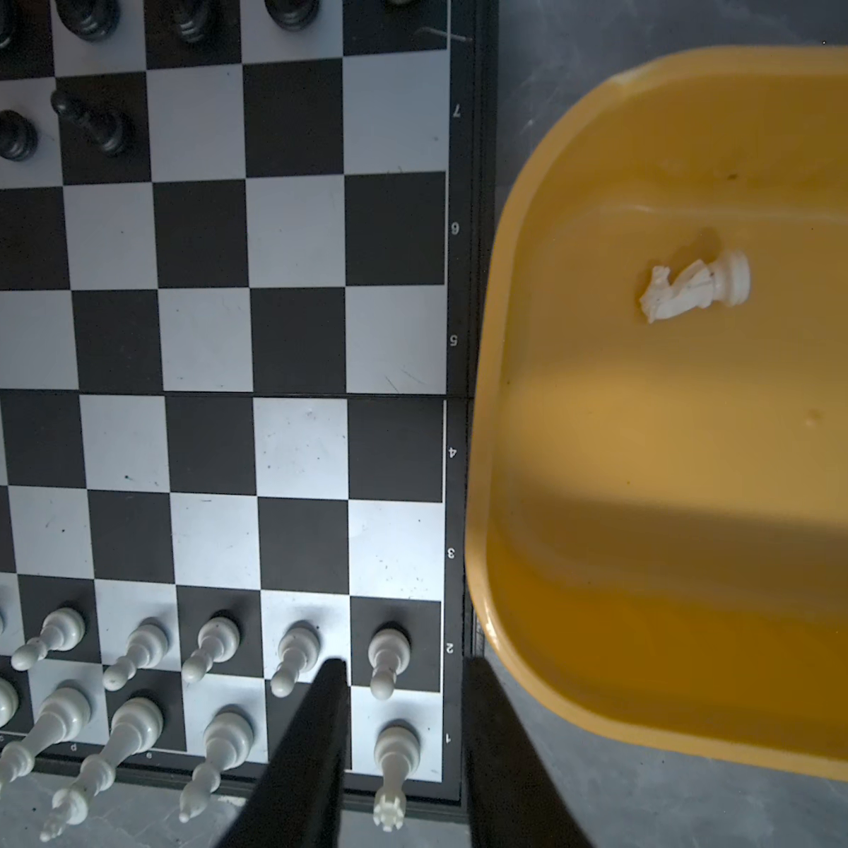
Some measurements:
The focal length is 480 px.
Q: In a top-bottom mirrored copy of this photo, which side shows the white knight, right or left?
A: Right
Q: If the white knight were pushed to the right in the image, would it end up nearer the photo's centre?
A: No
